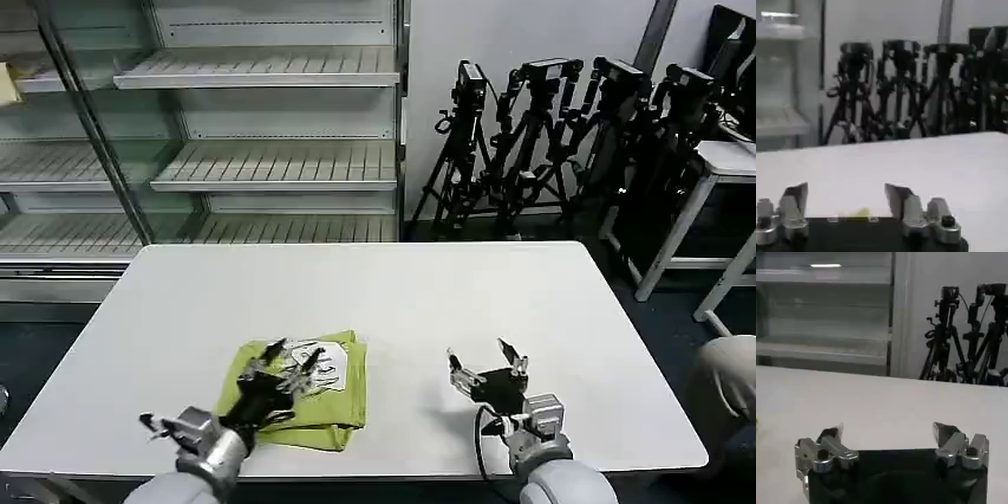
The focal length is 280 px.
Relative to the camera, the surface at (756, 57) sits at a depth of 123 centimeters.
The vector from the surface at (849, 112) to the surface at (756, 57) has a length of 52 centimeters.
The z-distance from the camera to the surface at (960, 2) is 197 centimeters.
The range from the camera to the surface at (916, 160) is 62 centimeters.
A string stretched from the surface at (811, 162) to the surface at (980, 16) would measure 193 centimeters.
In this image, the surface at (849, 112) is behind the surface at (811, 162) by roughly 70 centimeters.
